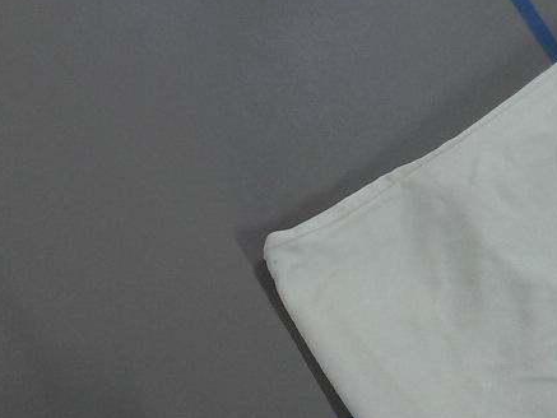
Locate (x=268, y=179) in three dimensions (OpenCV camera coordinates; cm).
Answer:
(-0.5, -1.4, 27.4)

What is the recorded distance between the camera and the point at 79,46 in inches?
10.83

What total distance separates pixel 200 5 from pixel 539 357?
0.228 m

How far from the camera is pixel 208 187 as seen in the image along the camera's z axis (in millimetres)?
267

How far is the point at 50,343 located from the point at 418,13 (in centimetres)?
24.0

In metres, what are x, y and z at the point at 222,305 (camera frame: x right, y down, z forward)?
(-0.024, 0.042, 0.254)

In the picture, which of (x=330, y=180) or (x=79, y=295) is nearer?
(x=79, y=295)

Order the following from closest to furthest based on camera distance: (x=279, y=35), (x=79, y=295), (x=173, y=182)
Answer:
(x=79, y=295) < (x=173, y=182) < (x=279, y=35)

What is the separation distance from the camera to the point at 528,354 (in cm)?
27.0

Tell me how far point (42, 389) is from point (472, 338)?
7.34 inches

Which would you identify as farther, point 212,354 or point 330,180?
point 330,180

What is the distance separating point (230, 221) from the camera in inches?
10.44

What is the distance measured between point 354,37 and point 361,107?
1.49 inches

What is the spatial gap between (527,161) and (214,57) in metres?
0.161

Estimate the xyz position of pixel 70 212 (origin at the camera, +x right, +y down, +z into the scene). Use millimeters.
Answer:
(-90, 1, 253)

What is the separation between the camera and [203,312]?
0.252m

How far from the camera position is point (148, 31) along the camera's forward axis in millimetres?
284

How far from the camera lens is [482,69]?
312mm

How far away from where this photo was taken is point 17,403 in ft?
0.749

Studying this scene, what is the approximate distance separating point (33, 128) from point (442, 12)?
8.36 inches

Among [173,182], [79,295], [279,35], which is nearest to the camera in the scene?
[79,295]

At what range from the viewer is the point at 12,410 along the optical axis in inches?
8.95

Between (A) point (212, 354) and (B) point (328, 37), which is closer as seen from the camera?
(A) point (212, 354)
